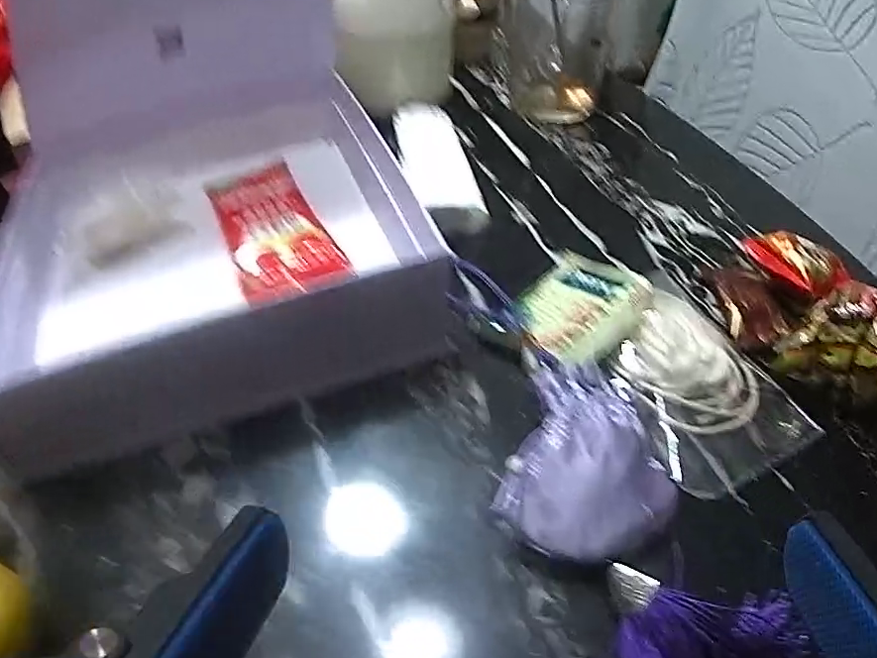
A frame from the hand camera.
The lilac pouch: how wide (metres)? 0.061 m.
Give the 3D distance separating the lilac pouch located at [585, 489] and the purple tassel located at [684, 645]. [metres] 0.065 m.
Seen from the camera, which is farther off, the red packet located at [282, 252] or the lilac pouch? The red packet.
